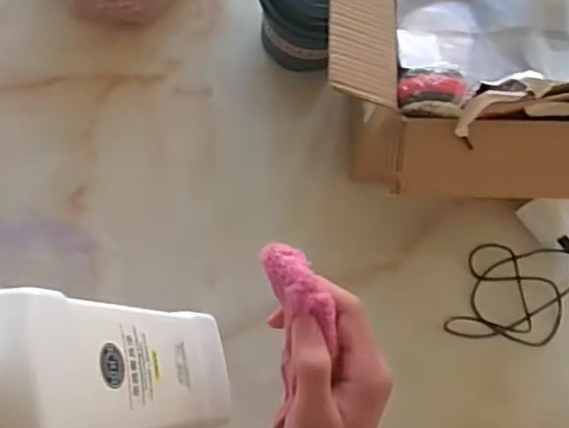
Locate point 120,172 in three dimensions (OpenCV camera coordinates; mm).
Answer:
(-201, -50, 736)

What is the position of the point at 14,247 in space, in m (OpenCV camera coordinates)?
(-0.313, 0.039, 0.685)

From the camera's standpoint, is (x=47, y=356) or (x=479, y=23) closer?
(x=47, y=356)

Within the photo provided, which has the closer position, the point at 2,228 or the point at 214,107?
the point at 2,228

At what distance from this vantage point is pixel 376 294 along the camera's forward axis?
747 millimetres

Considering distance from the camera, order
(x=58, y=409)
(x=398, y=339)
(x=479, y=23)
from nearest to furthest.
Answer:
(x=58, y=409)
(x=479, y=23)
(x=398, y=339)

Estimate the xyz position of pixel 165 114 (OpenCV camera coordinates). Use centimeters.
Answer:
(-15.3, -12.7, 77.2)

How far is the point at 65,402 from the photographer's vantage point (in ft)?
0.905

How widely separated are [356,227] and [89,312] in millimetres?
499

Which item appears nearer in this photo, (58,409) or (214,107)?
(58,409)

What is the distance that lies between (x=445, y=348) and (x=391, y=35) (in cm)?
35.5

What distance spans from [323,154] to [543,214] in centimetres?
26.9

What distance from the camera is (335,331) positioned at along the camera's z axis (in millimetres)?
380

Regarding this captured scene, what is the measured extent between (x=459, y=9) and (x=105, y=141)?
1.410ft

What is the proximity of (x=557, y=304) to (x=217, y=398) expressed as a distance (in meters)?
0.507

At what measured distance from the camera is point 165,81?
786 millimetres

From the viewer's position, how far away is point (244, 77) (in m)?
0.815

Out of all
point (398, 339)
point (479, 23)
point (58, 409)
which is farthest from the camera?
point (398, 339)

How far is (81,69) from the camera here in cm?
77.8

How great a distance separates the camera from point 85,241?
27.92 inches

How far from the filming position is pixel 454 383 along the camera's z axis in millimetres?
741

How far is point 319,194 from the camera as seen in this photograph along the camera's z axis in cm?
77.7

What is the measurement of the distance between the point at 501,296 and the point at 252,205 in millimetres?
305
